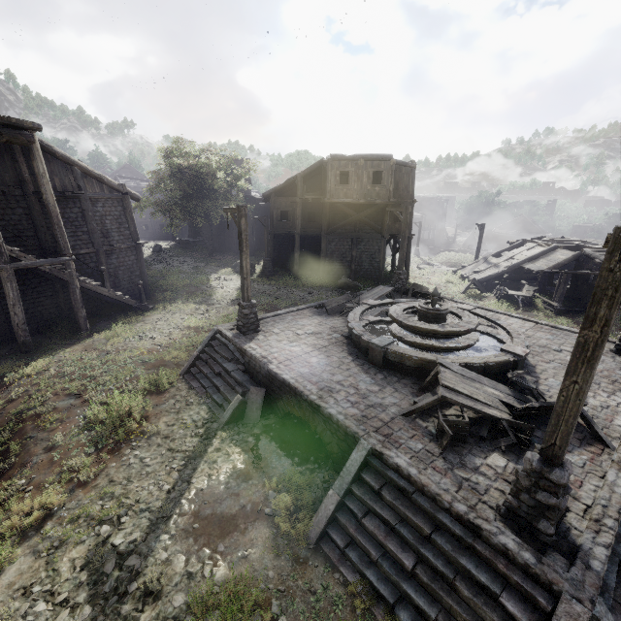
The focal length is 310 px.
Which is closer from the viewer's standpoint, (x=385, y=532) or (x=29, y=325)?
(x=385, y=532)

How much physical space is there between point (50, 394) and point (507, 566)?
1334cm

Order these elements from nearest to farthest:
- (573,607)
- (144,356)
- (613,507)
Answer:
1. (573,607)
2. (613,507)
3. (144,356)

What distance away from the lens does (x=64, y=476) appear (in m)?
7.57

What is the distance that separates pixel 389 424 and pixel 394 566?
2.69m

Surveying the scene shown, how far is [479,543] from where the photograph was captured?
502cm

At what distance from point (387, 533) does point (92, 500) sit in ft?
21.5

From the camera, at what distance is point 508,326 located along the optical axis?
1160 centimetres

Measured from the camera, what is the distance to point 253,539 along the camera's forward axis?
6.35 metres

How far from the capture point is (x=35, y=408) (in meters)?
10.1

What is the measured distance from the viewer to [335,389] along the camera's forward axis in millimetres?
8797

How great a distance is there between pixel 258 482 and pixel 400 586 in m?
3.69

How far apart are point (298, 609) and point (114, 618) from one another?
304 centimetres

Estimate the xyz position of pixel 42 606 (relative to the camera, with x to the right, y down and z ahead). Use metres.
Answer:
(-4.53, 5.00, 5.24)

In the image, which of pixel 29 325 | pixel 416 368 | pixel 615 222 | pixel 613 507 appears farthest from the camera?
pixel 615 222

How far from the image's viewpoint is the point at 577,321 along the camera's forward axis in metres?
18.6

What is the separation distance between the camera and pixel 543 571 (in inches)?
175

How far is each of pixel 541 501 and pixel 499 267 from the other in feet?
82.2

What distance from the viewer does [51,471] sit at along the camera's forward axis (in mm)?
7867

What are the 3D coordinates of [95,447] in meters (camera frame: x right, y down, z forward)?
(-5.94, 3.80, 8.59)

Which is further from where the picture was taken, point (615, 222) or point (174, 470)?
point (615, 222)

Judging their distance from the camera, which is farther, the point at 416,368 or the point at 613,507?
the point at 416,368

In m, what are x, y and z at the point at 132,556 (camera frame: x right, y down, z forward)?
(-3.44, 4.75, 6.00)
